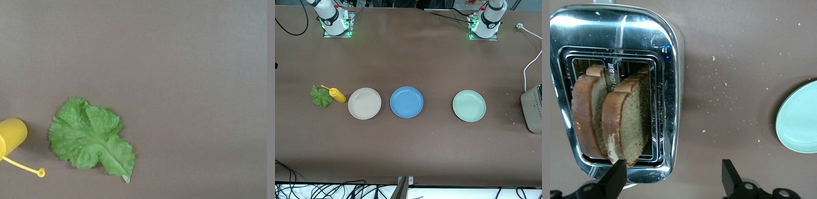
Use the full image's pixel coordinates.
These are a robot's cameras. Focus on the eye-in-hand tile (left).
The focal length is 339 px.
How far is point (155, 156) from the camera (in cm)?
58.1
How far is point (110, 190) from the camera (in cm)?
59.5
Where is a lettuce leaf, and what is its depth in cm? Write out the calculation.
Location: (93, 139)
Endpoints: (50, 125), (133, 148)
Size in the image = √((133 - 50)² + (148 - 125)²) = 86 px
Real size ≈ 14.4 cm
Depth = focal length × real size / size in the image = 339 × 14.4 / 86 = 56.8 cm
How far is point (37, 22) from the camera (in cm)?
54.0
